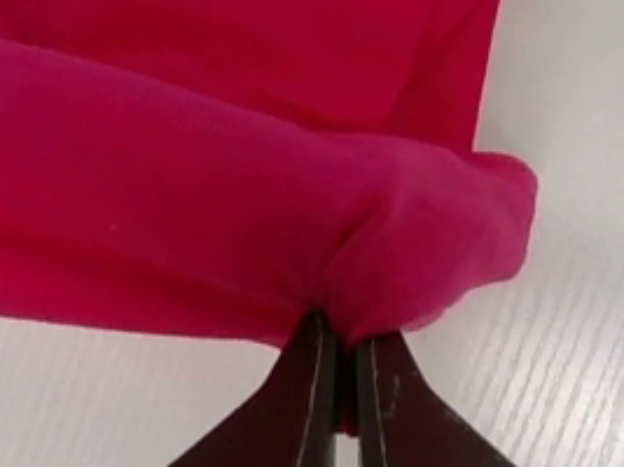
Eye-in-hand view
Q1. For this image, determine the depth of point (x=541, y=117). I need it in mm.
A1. 315mm

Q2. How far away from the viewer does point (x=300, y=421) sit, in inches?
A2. 3.8in

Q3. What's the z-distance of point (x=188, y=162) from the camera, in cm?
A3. 16.9cm

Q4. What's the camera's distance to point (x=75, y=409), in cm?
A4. 32.3cm

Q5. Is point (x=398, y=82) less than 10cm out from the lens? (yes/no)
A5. no

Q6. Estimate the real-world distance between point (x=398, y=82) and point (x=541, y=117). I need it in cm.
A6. 5.2cm

